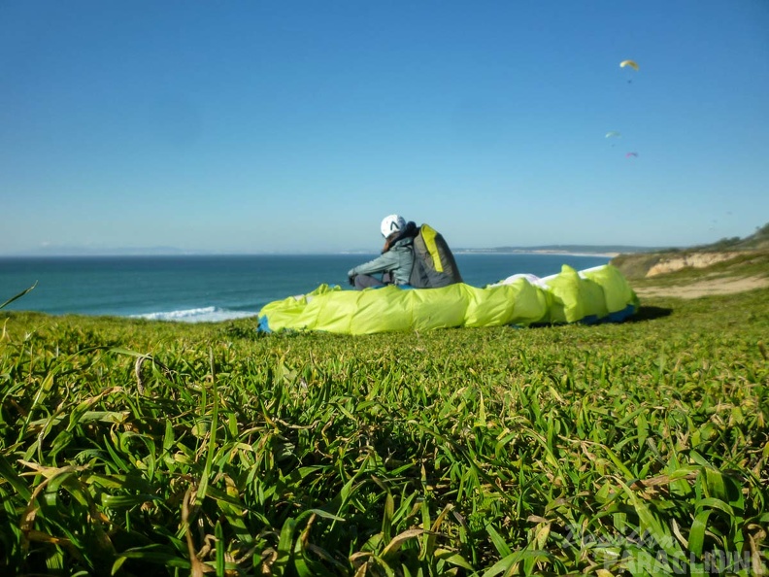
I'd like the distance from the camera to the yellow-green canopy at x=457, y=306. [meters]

4.51 metres.

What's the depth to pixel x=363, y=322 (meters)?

4.30 metres.

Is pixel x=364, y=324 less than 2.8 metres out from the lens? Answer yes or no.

No.

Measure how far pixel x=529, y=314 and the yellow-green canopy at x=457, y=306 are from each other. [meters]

0.72 metres.

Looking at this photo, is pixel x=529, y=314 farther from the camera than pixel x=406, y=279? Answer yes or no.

No.

